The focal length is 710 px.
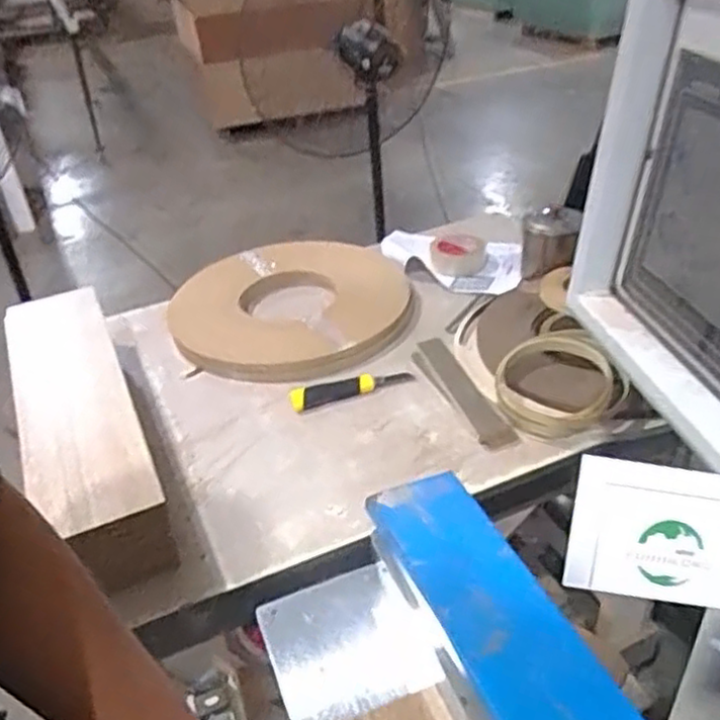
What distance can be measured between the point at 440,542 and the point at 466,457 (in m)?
0.265

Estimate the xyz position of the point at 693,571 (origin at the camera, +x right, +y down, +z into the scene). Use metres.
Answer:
(0.146, 0.093, 0.312)

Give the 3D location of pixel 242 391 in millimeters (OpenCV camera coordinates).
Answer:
(-179, 48, 1080)

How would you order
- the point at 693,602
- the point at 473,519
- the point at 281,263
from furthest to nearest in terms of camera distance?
the point at 281,263, the point at 473,519, the point at 693,602

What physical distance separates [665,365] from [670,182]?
13.9 cm

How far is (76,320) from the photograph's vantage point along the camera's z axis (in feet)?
3.503

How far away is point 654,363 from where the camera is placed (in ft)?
1.834

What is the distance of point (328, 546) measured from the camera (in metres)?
0.803

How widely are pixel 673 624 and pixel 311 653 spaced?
37.53 inches

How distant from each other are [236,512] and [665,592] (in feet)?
2.069

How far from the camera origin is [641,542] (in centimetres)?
31.2

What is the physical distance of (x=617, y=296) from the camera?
24.14 inches

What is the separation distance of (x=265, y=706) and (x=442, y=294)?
0.767m

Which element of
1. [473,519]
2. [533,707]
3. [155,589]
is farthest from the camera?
[155,589]

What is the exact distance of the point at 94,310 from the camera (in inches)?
42.59

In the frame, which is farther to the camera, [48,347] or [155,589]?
[48,347]

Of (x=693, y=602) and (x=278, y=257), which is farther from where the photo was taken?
(x=278, y=257)

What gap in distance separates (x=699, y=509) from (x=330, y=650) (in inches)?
18.88

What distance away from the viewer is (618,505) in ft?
1.023

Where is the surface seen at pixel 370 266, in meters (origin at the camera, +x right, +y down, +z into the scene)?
(0.019, -0.170, 1.292)

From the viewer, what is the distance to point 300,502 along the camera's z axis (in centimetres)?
86.5

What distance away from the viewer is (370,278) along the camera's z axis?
1.284 metres

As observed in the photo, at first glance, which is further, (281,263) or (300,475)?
(281,263)
